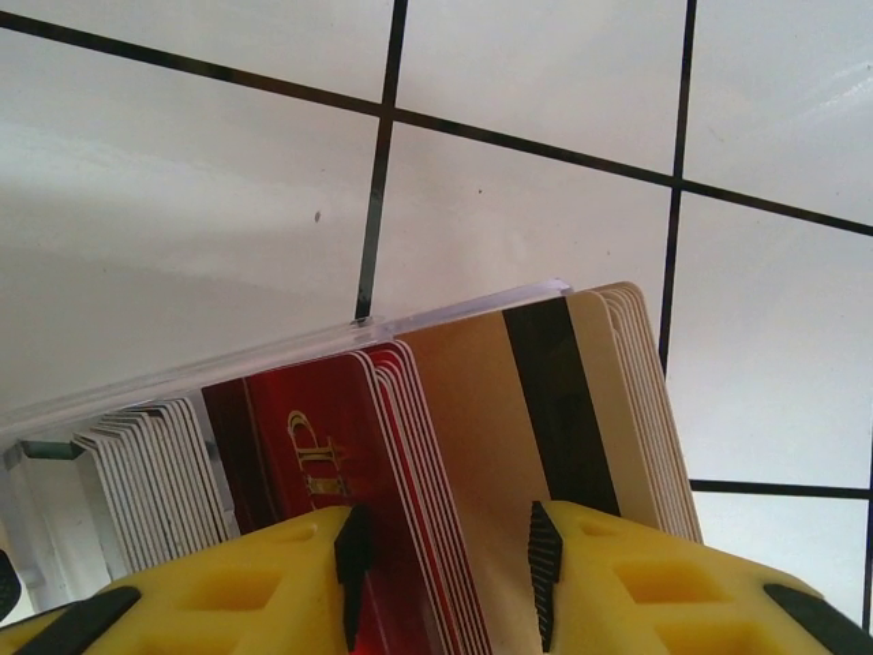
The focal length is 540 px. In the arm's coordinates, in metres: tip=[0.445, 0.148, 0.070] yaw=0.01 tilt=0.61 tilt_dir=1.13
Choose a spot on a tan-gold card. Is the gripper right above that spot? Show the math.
Tan-gold card: pixel (478, 410)
Where the gripper would land: (448, 532)
Gap right in the picture ~ 0.005 m
Gap up in the picture ~ 0.021 m
Picture right, in the arm's axes = (cos(yaw), sin(yaw)) = (cos(0.01), sin(0.01)) = (1.000, 0.010)
Picture up, in the arm's axes = (-sin(yaw), cos(yaw)) = (-0.010, 1.000)
Move = gap right * picture right + gap up * picture up = 0.005 * (1.000, 0.010) + 0.021 * (-0.010, 1.000) = (0.005, 0.021) m
Goal = tip + move = (0.445, 0.148) + (0.005, 0.021) = (0.450, 0.169) m
Length of the move = sqrt(0.005**2 + 0.021**2) = 0.022 m
Lined up (within 0.02 m)? 0.022 >= 0.02, so no
